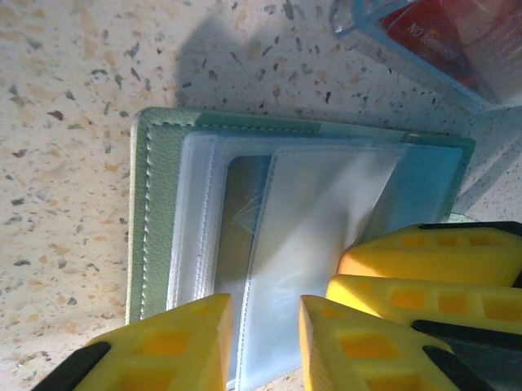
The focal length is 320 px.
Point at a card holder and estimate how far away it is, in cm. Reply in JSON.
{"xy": [323, 191], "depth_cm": 10.9}
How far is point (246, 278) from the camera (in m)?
0.106
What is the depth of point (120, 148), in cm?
7.7
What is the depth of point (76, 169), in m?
0.073
